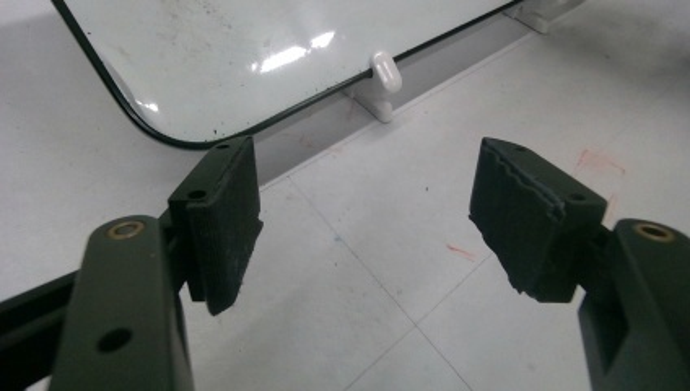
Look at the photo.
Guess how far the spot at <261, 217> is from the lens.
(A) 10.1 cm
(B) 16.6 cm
B
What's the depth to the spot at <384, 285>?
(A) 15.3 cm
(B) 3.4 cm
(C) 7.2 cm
A
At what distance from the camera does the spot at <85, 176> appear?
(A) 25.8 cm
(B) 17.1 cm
B
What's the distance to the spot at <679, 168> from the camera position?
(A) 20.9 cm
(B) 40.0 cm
A
